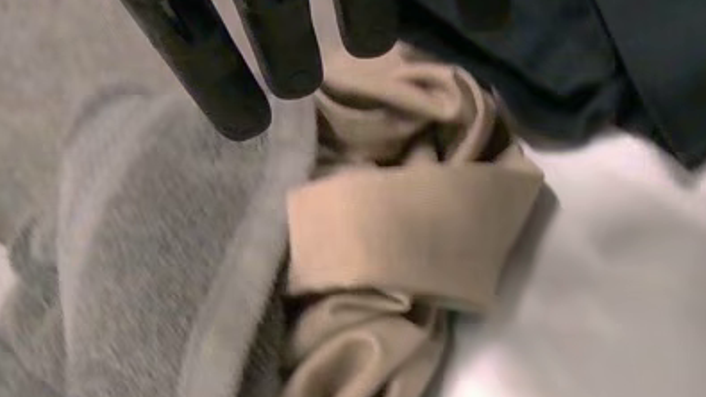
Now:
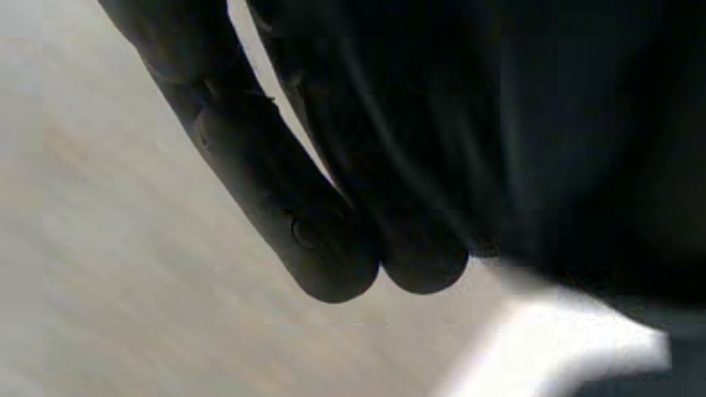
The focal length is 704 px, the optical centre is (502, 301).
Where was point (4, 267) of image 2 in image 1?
out of view
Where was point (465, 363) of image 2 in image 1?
hidden
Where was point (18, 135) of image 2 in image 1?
out of view
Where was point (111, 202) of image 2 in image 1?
out of view
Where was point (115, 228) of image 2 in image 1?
out of view
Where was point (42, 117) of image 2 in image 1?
out of view
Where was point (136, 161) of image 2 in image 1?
out of view
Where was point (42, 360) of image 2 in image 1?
out of view
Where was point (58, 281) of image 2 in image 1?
out of view
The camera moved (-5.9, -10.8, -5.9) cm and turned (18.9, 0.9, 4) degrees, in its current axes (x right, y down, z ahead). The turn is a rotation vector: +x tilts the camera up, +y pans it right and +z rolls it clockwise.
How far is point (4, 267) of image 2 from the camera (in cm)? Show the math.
Same point in image 1: out of view, so can't triangulate
Estimated depth ≈ 56.8 cm
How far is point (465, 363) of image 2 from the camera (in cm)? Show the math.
Same point in image 1: hidden, so can't triangulate
Estimated depth ≈ 71.5 cm
